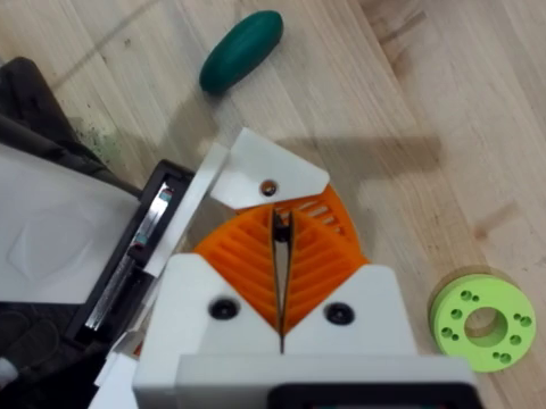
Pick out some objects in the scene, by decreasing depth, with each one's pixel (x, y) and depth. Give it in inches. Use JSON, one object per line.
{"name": "lime green ring", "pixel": [512, 334], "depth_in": 14.1}
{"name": "dark green oval object", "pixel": [253, 39], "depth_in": 12.8}

